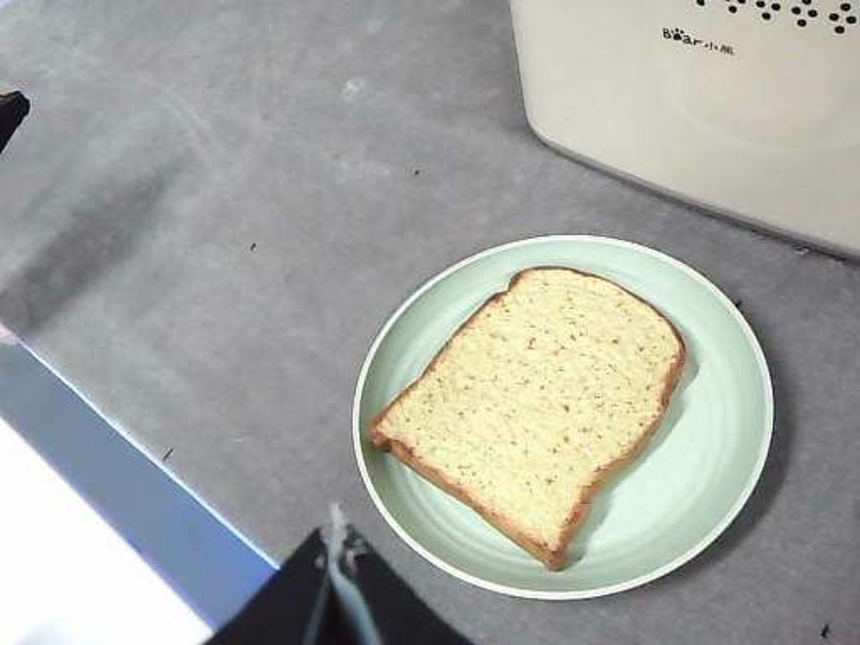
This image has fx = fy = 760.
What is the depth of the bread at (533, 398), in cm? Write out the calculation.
Physical size ≈ 14.1 cm
Edges: (461, 501), (615, 284)
Size in pixels = √((615 − 461)² + (501 − 284)²) = 266 px
Distance from the camera = focal length × physical size ÷ size in pixels = 760 × 14.1 ÷ 266 = 40.3 cm
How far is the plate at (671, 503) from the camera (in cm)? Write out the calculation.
Physical size ≈ 19.4 cm
Edges: (353, 417), (771, 417)
Size in pixels = 771 − 353 = 418 px
Distance from the camera = focal length × physical size ÷ size in pixels = 760 × 19.4 ÷ 418 = 35.3 cm
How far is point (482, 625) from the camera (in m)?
0.362
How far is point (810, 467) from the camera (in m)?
0.346
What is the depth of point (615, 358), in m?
0.379
